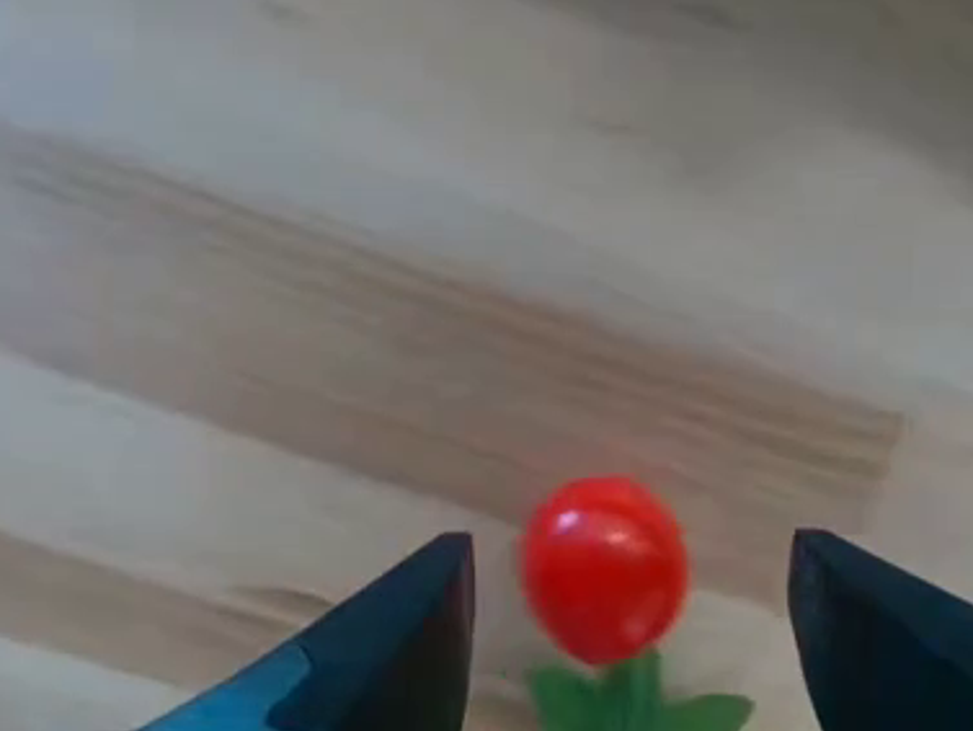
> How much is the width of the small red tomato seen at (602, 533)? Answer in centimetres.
Approx. 2.4 cm
